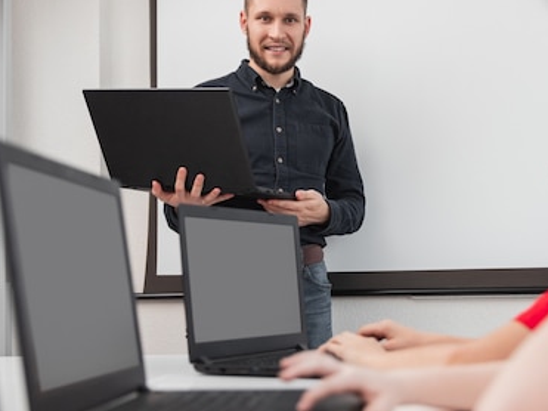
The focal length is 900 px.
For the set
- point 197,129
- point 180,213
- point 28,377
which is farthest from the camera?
point 197,129

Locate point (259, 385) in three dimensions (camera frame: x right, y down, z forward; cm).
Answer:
(-2, 27, 135)

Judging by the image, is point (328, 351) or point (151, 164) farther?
point (151, 164)

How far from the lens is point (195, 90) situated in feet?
6.65

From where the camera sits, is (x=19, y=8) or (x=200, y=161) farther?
(x=19, y=8)

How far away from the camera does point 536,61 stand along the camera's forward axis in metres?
2.95

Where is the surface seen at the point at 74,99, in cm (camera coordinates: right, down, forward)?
(-71, -37, 328)

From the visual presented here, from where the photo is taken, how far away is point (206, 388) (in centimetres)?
135

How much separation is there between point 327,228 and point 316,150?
0.33 metres

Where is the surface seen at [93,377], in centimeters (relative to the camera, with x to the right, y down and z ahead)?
(-21, 20, 106)

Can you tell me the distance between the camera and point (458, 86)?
3008 millimetres

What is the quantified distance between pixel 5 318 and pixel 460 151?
1.63 m

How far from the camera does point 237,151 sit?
2.09m

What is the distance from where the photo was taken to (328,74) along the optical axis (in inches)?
123

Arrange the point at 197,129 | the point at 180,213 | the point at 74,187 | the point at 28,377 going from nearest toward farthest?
the point at 28,377 → the point at 74,187 → the point at 180,213 → the point at 197,129

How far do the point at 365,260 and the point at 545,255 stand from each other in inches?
23.4

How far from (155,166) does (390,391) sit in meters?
1.27

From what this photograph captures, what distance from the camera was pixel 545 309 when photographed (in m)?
1.43

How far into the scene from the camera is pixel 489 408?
0.79 metres

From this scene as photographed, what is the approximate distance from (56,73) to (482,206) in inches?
62.0

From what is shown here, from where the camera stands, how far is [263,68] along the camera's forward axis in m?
2.85

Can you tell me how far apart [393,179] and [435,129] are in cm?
22
